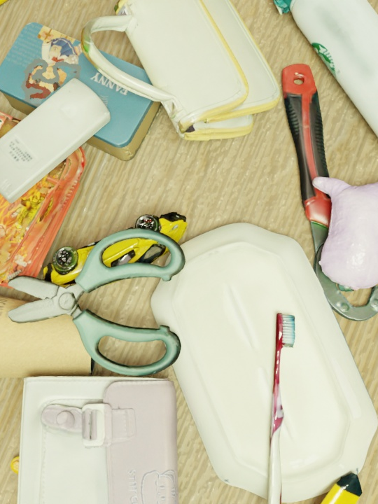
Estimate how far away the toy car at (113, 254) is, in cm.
63.4
